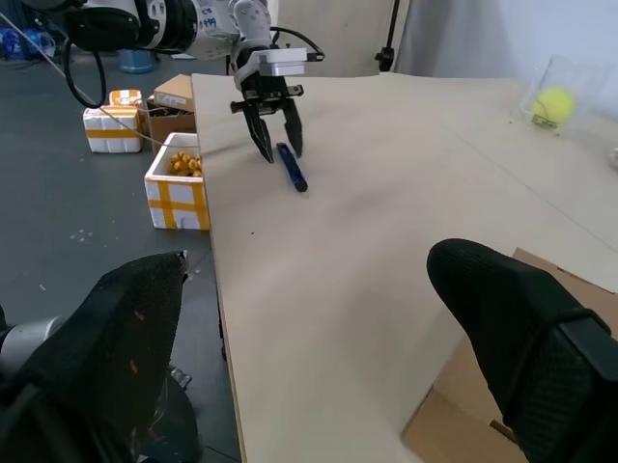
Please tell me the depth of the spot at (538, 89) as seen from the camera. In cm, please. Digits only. 69.2
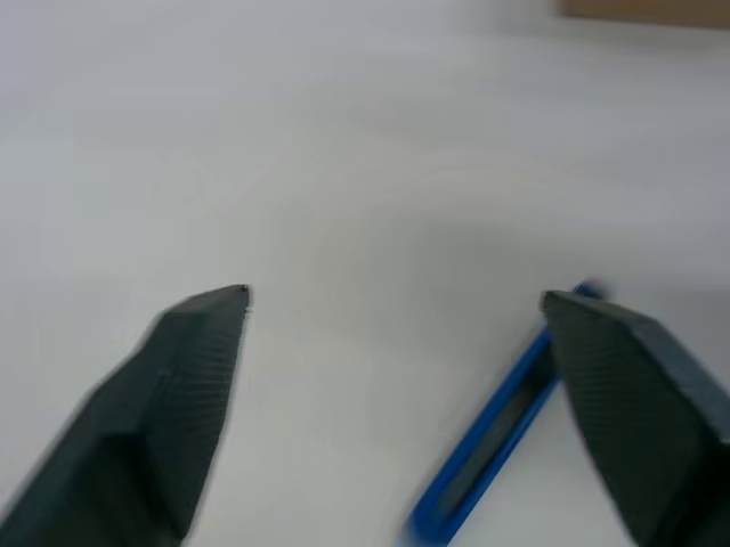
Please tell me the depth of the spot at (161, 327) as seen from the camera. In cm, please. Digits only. 7.1
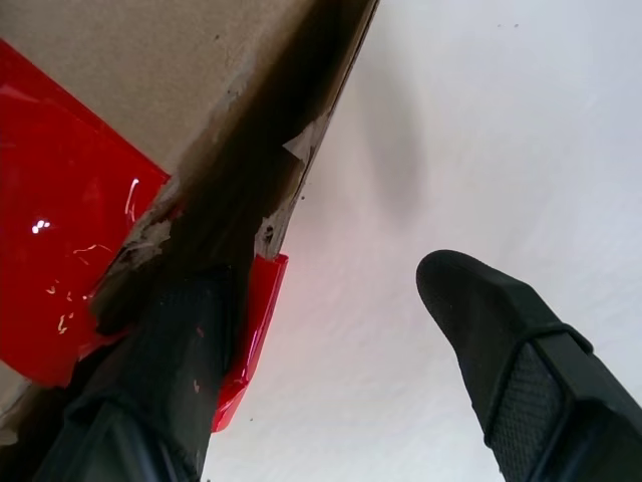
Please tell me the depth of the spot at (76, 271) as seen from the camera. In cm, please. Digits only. 6.5
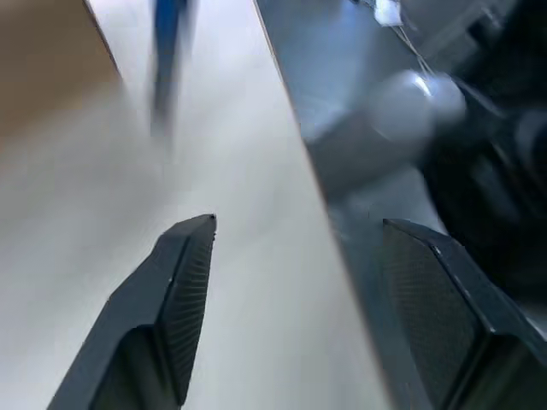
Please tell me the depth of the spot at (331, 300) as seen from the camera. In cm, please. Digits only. 14.1
